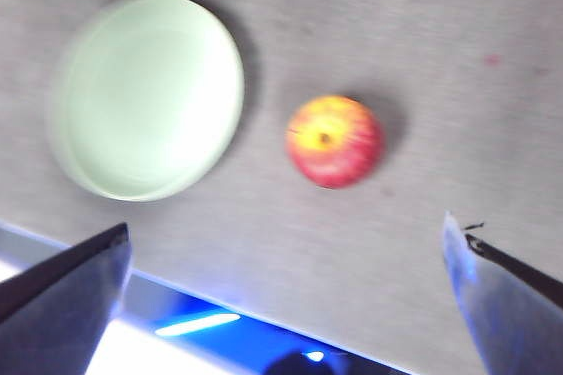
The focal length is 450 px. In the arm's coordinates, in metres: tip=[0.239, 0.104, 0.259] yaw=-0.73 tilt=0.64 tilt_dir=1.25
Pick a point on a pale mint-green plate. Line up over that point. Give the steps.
Pale mint-green plate: at (149, 91)
Where the gripper would land: (376, 243)
Gap right in the image: about -0.221 m
Gap up in the image: about 0.148 m
Image right, in the arm's axes = (cos(yaw), sin(yaw)) = (cos(-0.73), sin(-0.73)) = (0.745, -0.667)
Image up, in the arm's axes = (-sin(yaw), cos(yaw)) = (0.667, 0.745)
Move = gap right * image right + gap up * image up = -0.221 * (0.745, -0.667) + 0.148 * (0.667, 0.745) = (-0.066, 0.258) m
New position = tip + move = (0.239, 0.104) + (-0.066, 0.258) = (0.173, 0.362) m
Distance to move = sqrt((-0.066)^2 + 0.258^2) = 0.266 m
Lined up to begin with (within 0.02 m)? 0.266 >= 0.02, so no
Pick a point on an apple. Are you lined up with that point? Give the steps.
Apple: at (334, 133)
Where the gripper would land: (376, 243)
Gap right in the image: about -0.021 m
Gap up in the image: about 0.079 m
Image right, in the arm's axes = (cos(yaw), sin(yaw)) = (cos(-0.73), sin(-0.73)) = (0.745, -0.667)
Image up, in the arm's axes = (-sin(yaw), cos(yaw)) = (0.667, 0.745)
Move = gap right * image right + gap up * image up = -0.021 * (0.745, -0.667) + 0.079 * (0.667, 0.745) = (0.037, 0.073) m
New position = tip + move = (0.239, 0.104) + (0.037, 0.073) = (0.276, 0.177) m
Distance to move = sqrt(0.037^2 + 0.073^2) = 0.082 m
Lined up (within 0.02 m)? 0.082 >= 0.02, so no
